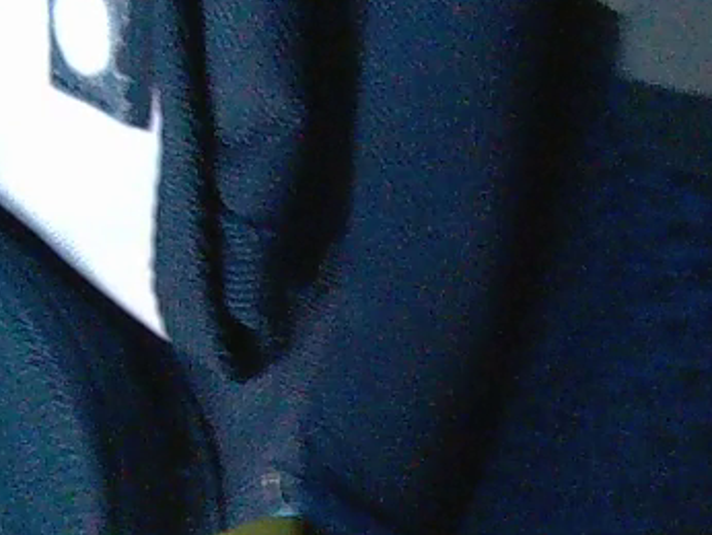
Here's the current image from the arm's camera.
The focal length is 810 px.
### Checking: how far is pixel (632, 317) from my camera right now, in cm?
6

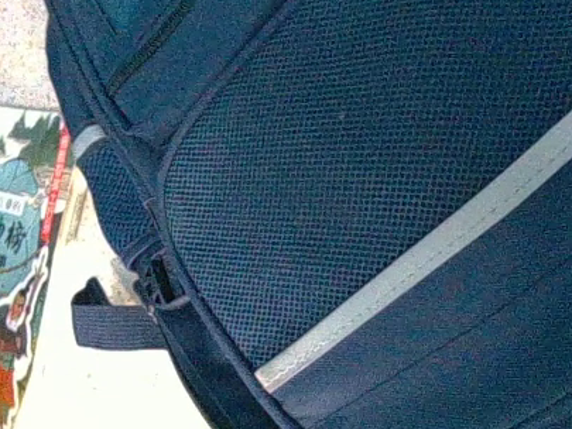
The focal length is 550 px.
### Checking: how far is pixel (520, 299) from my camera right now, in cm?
16

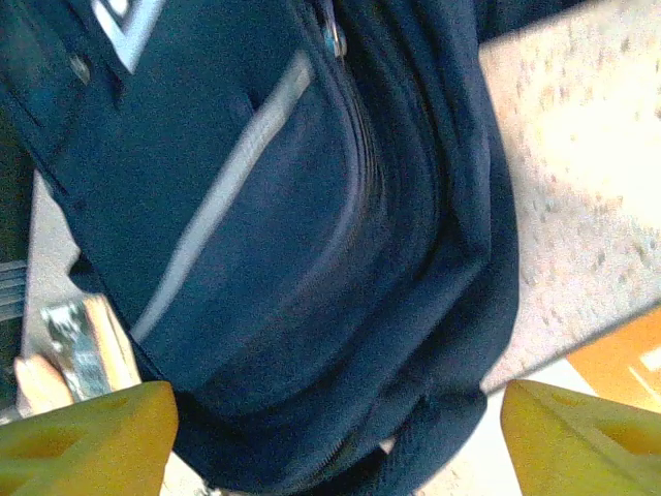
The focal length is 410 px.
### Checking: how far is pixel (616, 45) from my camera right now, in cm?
14

